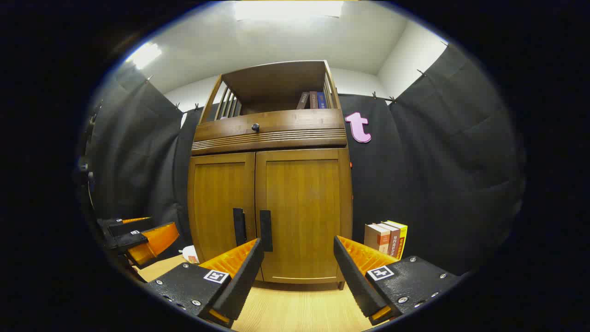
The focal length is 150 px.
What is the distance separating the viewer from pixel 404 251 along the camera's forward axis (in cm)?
73.0

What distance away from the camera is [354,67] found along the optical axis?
1.673 metres

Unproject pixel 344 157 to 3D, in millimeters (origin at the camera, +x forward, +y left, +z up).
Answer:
(429, -146, 42)

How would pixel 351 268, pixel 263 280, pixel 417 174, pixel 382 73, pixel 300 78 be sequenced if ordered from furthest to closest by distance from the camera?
pixel 382 73 > pixel 417 174 > pixel 300 78 > pixel 263 280 > pixel 351 268

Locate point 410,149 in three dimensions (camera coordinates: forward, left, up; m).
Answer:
(0.882, -0.880, 0.175)

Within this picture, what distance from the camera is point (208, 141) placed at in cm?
48.8

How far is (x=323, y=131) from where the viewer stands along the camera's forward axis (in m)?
0.462

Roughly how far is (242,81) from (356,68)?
81.05 inches

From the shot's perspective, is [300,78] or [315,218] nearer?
[315,218]

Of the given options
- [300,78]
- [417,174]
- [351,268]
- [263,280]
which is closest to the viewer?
[351,268]

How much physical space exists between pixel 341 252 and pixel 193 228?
1.864ft

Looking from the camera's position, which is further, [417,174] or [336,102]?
[417,174]

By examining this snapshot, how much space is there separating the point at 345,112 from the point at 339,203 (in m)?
0.949

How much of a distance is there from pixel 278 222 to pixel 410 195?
100.1 cm

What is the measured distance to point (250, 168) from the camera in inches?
17.93

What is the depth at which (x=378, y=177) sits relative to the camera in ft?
3.067

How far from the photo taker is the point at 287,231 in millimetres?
411

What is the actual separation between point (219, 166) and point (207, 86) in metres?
2.117

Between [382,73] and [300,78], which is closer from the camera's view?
[300,78]

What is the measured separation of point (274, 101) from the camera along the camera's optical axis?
0.935m

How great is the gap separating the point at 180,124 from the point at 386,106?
1943 mm

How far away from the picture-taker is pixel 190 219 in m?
0.437

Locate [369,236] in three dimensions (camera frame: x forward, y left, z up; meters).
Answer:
(0.534, -0.325, -0.334)
